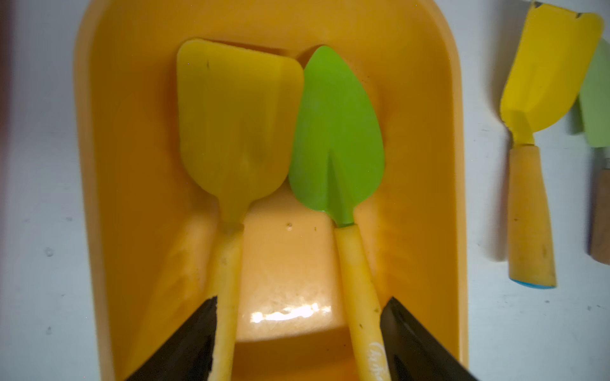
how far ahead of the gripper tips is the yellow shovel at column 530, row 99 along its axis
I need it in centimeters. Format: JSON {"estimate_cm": 12.1}
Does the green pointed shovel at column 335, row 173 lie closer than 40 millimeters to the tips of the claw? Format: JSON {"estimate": false}
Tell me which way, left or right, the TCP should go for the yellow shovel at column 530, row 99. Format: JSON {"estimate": "right"}
